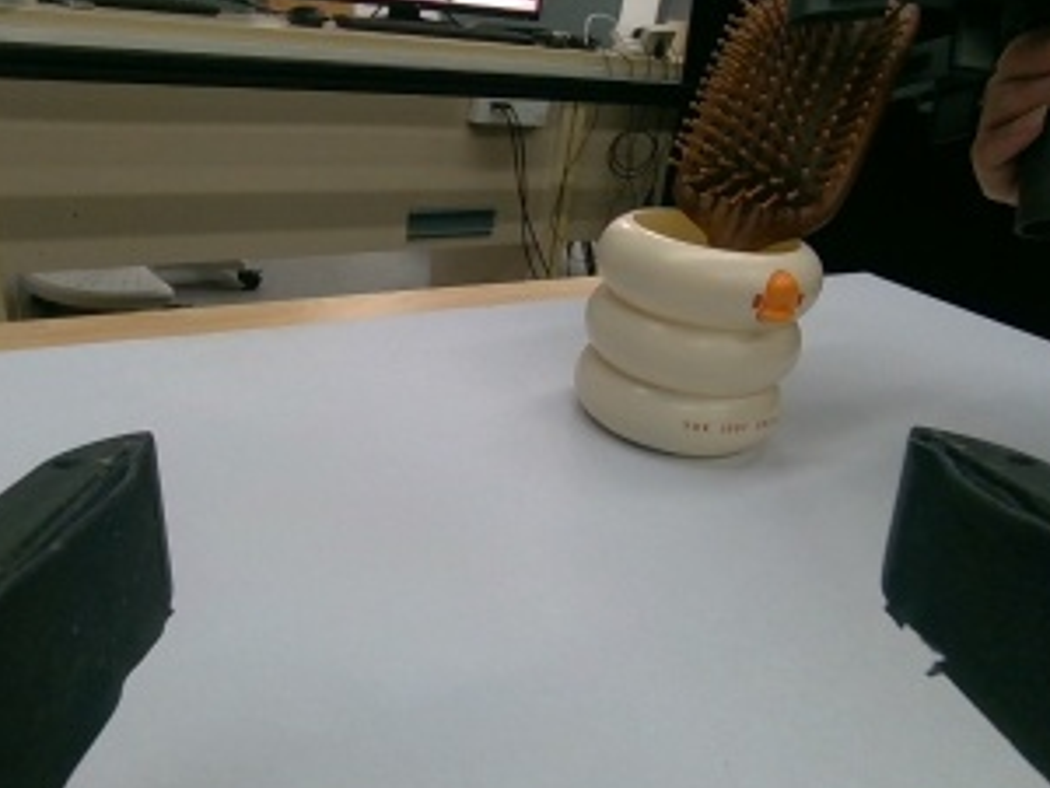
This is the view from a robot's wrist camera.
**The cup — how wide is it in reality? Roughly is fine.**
Close to 4in.

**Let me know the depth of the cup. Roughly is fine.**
Its depth is about 13in.

